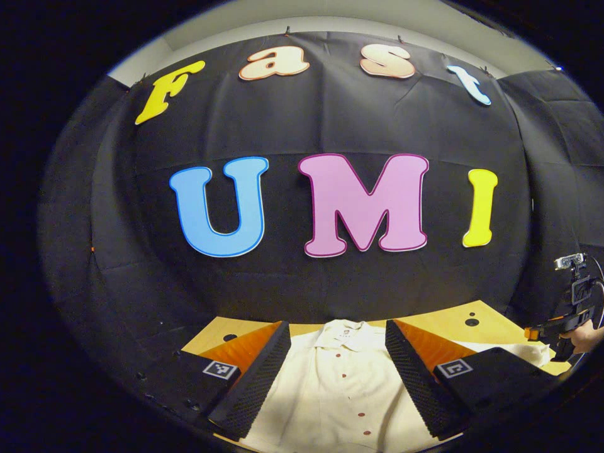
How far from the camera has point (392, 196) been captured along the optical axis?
1.591ft

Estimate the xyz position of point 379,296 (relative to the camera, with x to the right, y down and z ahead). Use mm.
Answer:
(237, 254, 566)

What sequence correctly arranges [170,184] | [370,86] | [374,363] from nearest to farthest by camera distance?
[374,363] < [370,86] < [170,184]

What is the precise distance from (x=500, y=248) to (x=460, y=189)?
1.083 ft

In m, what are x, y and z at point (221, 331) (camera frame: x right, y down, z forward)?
(-0.328, 0.444, 0.629)

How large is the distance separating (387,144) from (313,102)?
0.25 meters

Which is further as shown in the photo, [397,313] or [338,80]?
[397,313]

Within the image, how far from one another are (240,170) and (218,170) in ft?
0.26

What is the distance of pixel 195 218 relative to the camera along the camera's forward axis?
57.7 cm

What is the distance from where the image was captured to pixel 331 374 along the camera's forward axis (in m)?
0.34

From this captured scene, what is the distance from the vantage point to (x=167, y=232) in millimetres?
624

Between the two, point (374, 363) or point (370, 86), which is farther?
point (370, 86)

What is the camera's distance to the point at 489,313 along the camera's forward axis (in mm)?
419

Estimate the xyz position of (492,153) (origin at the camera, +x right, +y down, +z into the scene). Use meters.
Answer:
(0.604, -0.288, 0.393)

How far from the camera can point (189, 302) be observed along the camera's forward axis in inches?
27.32

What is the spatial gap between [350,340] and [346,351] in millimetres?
51

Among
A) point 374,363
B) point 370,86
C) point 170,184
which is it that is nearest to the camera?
point 374,363

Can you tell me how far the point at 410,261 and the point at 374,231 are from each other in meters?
0.16

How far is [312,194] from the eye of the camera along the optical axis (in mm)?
518

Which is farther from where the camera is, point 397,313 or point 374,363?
point 397,313

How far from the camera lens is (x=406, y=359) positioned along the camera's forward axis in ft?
0.25

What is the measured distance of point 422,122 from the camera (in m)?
0.42

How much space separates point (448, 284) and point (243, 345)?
686 mm
